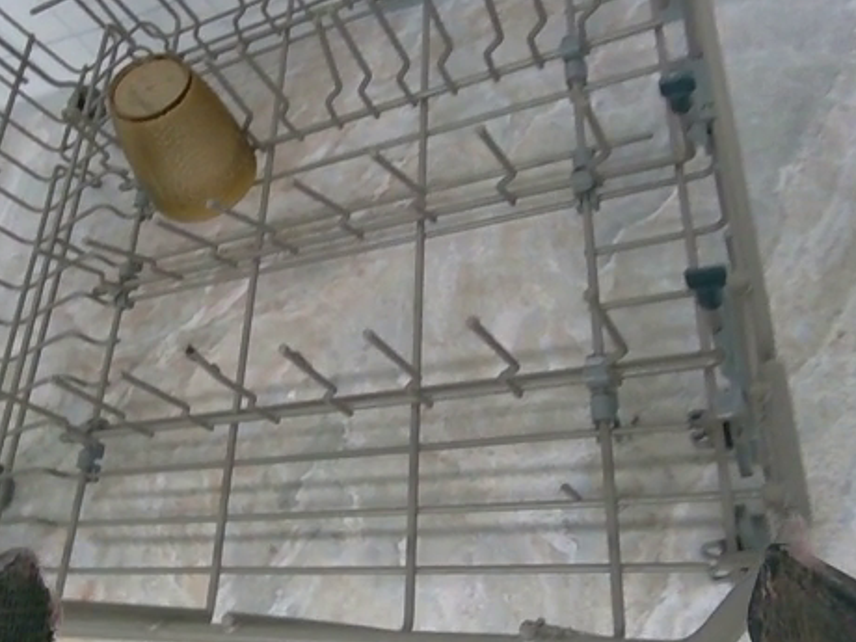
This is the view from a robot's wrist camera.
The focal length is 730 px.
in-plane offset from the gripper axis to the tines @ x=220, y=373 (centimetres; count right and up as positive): -11.0, -16.0
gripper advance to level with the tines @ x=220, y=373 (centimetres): 33.1
